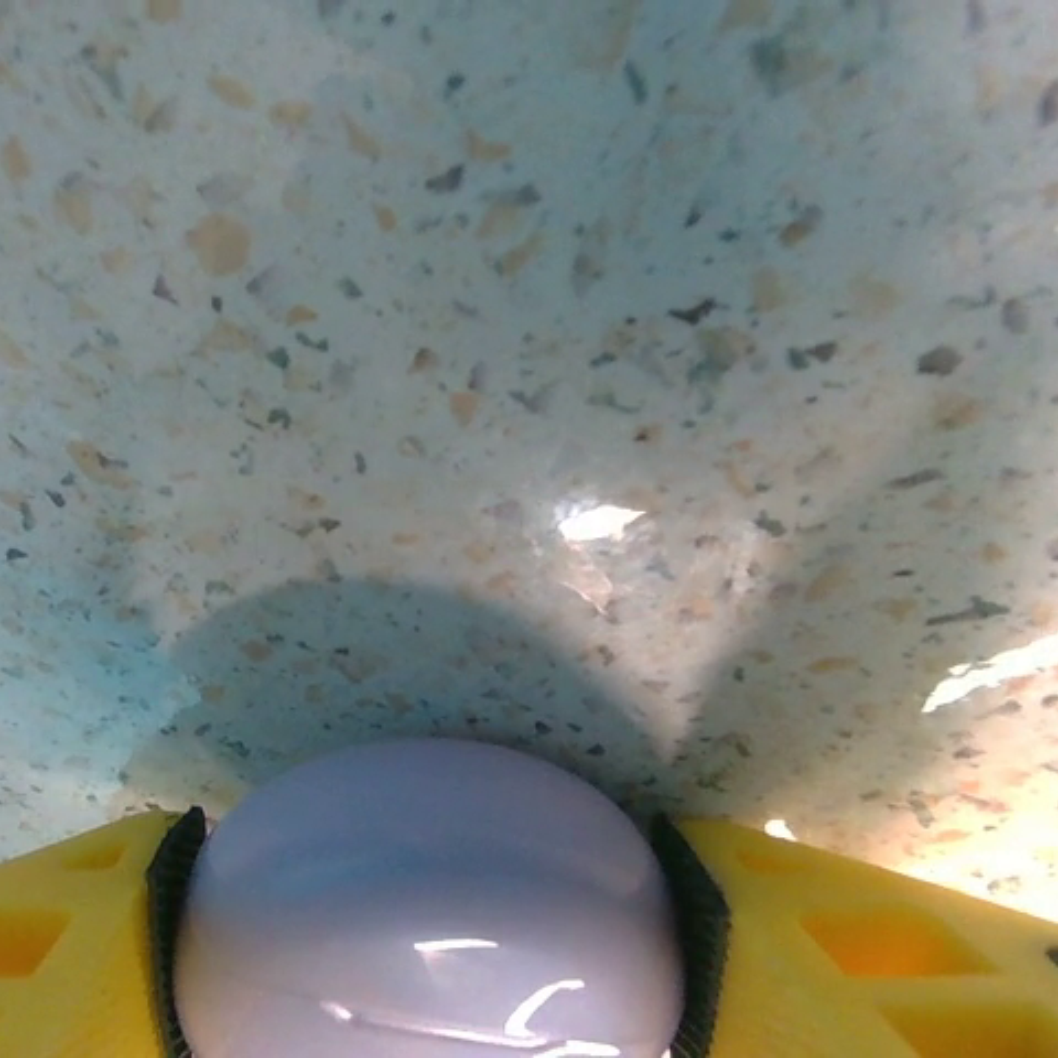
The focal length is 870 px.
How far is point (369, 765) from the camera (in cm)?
7.9
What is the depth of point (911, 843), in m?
0.084
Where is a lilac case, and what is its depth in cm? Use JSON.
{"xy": [426, 904], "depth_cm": 7.2}
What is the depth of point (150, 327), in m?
0.064
